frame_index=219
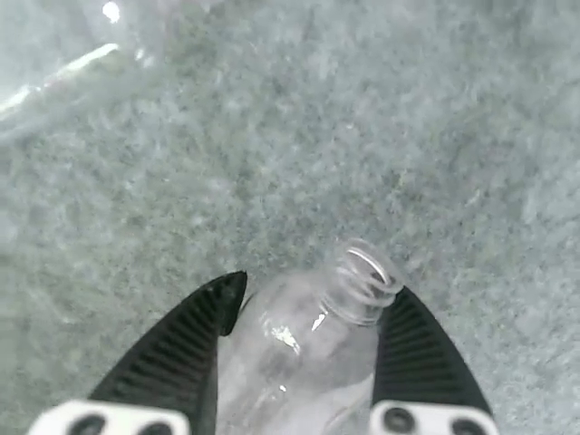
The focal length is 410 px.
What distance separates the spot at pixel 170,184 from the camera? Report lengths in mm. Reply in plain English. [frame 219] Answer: Looks like 133 mm.
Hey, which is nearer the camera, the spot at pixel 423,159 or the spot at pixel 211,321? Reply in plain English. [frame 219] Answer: The spot at pixel 211,321 sits closer.
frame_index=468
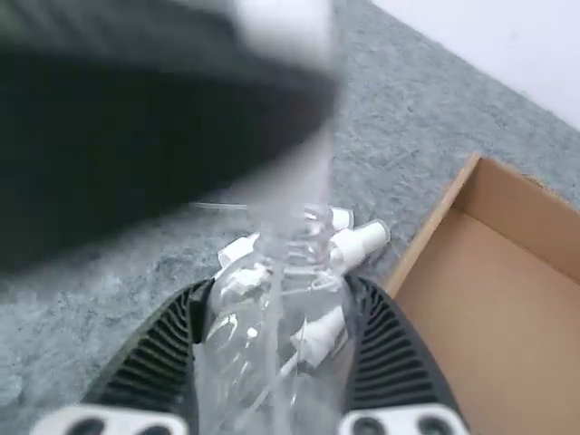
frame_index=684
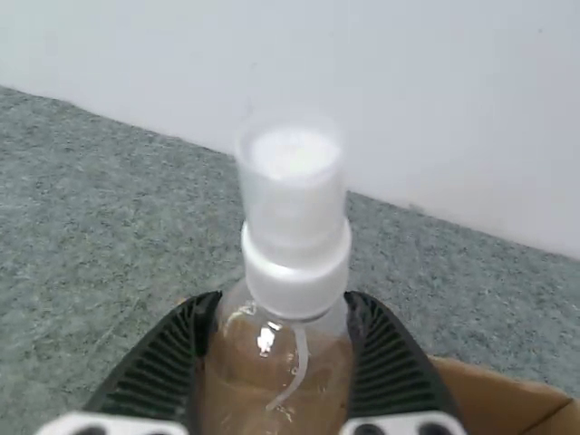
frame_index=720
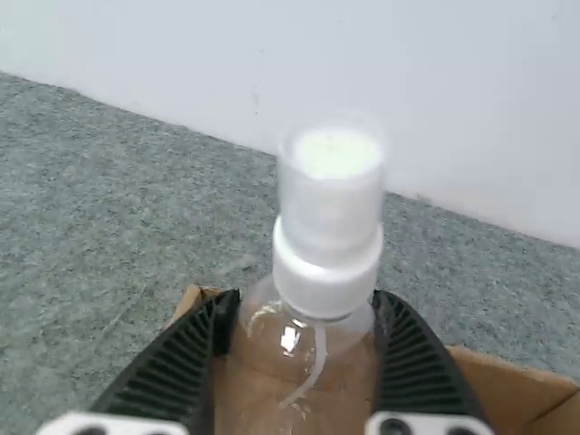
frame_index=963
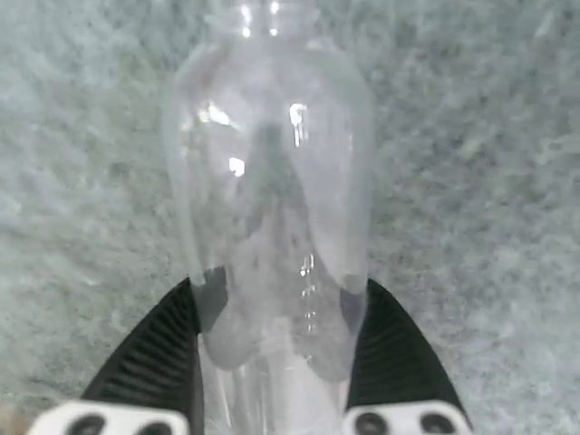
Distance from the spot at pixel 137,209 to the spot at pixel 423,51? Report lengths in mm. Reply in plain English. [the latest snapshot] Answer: About 95 mm apart.
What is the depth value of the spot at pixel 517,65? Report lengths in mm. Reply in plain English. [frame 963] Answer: The spot at pixel 517,65 sits about 107 mm away.
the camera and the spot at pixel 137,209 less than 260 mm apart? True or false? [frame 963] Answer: true
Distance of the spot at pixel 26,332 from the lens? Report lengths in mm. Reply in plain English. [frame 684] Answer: Close to 191 mm.
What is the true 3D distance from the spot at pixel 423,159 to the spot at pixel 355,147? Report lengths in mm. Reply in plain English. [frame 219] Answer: Looks like 26 mm.
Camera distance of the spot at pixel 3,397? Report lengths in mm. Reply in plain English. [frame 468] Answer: About 187 mm.
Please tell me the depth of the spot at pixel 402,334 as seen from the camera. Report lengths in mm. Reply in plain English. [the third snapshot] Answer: Close to 100 mm.
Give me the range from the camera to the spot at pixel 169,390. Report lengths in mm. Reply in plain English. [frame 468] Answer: It's 80 mm away.
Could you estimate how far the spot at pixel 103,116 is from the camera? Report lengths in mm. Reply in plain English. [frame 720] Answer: 315 mm, roughly.
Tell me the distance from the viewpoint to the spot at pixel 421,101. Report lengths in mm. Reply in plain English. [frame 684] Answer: Approximately 253 mm.
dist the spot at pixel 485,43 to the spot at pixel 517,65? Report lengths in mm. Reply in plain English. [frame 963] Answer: Roughly 11 mm.
